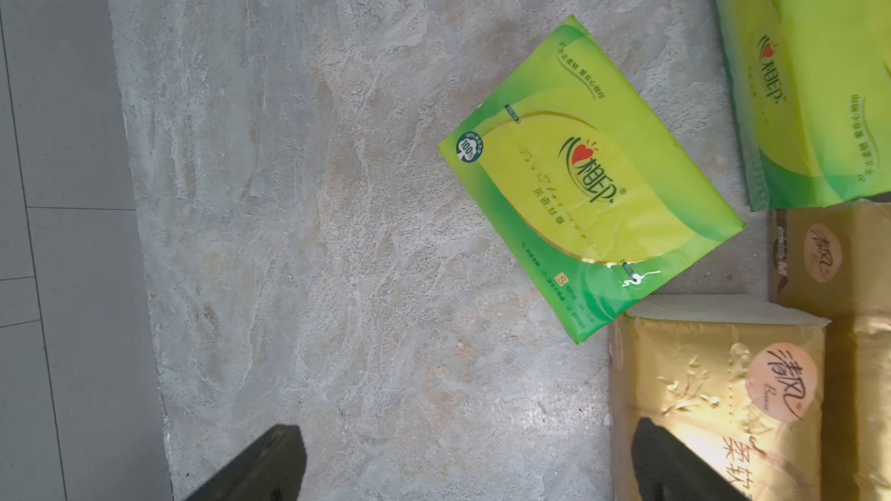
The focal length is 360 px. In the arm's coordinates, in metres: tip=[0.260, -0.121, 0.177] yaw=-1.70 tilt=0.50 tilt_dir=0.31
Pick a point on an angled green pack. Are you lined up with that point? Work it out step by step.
Angled green pack: pixel (589, 184)
Going straight down, the gripper lands at: (523, 302)
Error right in the picture ~ 0.037 m
Error up in the picture ~ 0.070 m
Picture right, in the arm's axes = (cos(yaw), sin(yaw)) = (cos(-1.70), sin(-1.70)) = (-0.129, -0.992)
Picture up, in the arm's axes = (-sin(yaw), cos(yaw)) = (0.992, -0.129)
Move = error right * picture right + error up * picture up = 0.037 * (-0.129, -0.992) + 0.070 * (0.992, -0.129) = (0.065, -0.046) m
Goal = tip + move = (0.260, -0.121) + (0.065, -0.046) = (0.325, -0.167) m
Length of the move = sqrt(0.065**2 + (-0.046)**2) = 0.080 m
Lined up (within 0.02 m)? 0.080 >= 0.02, so no
